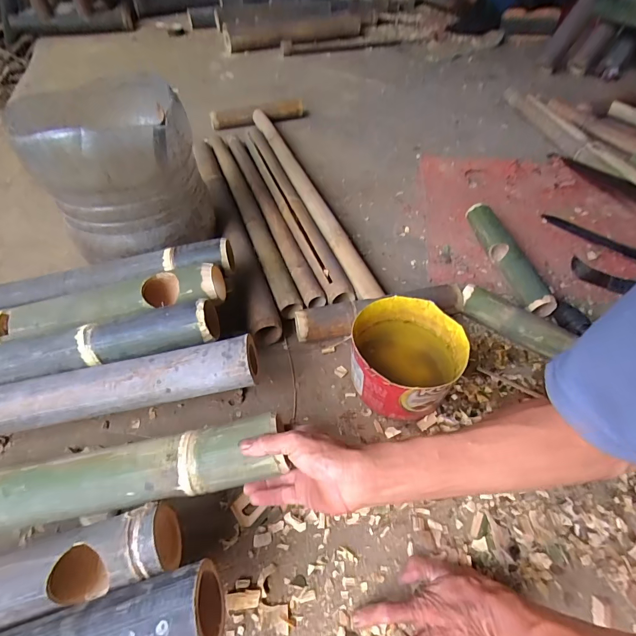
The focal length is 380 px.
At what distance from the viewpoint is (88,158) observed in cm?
49.1

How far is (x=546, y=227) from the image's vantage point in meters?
0.77

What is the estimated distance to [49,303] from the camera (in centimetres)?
53.8

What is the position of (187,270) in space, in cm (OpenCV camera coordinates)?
(-17.8, -6.5, 51.5)

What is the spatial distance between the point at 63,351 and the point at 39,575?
245mm

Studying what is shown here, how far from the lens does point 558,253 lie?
0.72 metres

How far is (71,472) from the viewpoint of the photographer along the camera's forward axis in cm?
38.3

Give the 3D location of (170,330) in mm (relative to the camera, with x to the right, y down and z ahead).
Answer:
(-184, 16, 469)

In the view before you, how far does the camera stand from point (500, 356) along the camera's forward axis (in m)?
0.59

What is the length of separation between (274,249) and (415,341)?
305mm

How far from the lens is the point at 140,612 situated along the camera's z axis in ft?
0.97

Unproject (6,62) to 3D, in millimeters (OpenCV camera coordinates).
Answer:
(-1660, -1362, 2006)

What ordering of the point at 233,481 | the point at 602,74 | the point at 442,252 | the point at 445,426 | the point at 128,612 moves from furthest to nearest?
1. the point at 602,74
2. the point at 442,252
3. the point at 445,426
4. the point at 233,481
5. the point at 128,612

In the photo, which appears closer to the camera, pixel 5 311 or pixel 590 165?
pixel 5 311

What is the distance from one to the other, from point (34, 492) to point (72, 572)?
8.8 centimetres

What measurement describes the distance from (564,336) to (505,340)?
0.08 metres

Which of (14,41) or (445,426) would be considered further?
(14,41)

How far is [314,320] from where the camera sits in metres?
0.58

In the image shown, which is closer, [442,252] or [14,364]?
[14,364]

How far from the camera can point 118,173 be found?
511 mm

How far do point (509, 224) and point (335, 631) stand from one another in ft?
2.41

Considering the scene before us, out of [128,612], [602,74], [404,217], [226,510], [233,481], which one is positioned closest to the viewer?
[128,612]

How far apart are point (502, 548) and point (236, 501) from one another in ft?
1.03
